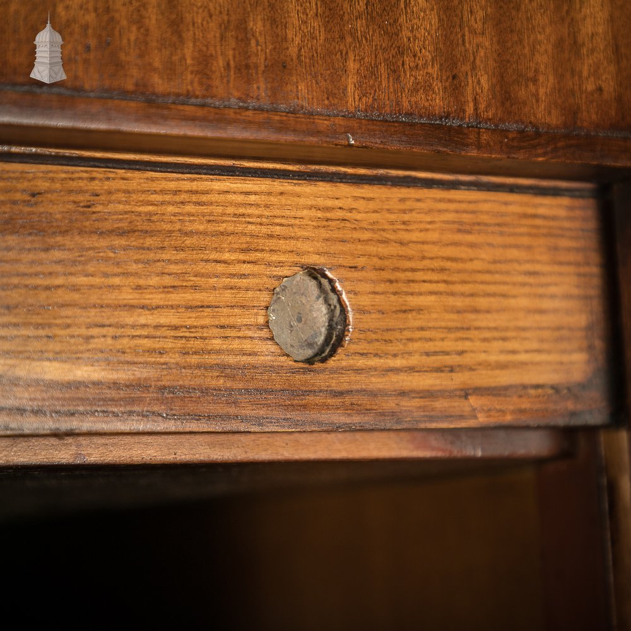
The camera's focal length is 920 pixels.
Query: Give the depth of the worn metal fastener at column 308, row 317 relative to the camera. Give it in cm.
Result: 18.9cm.
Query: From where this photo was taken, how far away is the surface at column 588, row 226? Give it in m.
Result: 0.212m.
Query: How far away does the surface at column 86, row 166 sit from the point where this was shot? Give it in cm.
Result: 18.0cm.
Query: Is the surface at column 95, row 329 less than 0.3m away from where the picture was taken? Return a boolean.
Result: True
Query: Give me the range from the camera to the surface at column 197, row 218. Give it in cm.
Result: 18.4cm.
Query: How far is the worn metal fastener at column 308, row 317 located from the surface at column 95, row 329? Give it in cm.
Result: 4.3cm.
